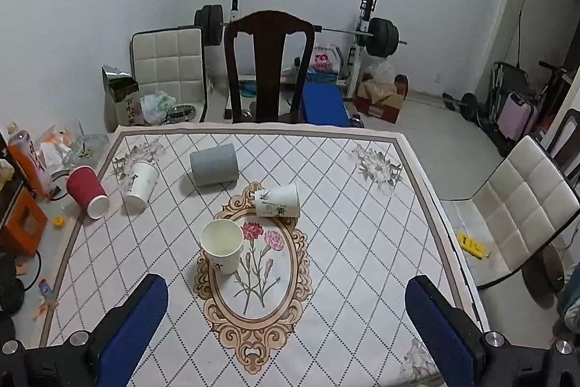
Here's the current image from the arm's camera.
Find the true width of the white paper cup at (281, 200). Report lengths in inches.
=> Roughly 2.2 inches.
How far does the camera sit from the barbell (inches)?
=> Roughly 69.4 inches.
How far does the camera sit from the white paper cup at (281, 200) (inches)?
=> Roughly 21.6 inches.
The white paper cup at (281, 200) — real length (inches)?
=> Roughly 3.4 inches.
